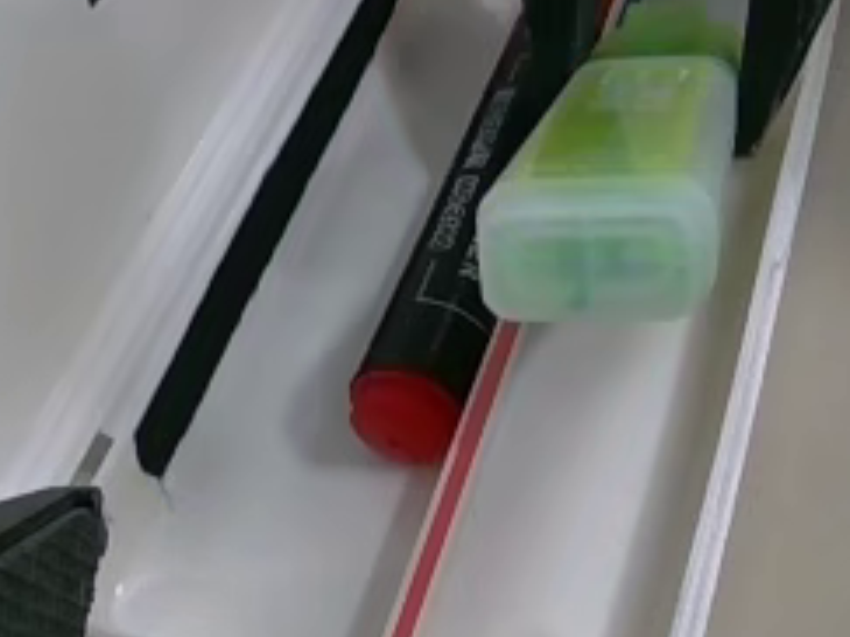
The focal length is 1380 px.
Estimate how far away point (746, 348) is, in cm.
19.8
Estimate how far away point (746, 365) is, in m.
0.197
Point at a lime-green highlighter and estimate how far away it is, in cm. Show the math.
Position in the image: (603, 222)
Edge pixels: (517, 152), (726, 173)
Size in pixels = sqrt((726 - 517)^2 + (173 - 152)^2) = 210 px
Physical size ≈ 2.7 cm
Distance = focal length * physical size / size in pixels = 1380 * 2.7 / 210 = 17.7 cm
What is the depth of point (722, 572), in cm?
19.2
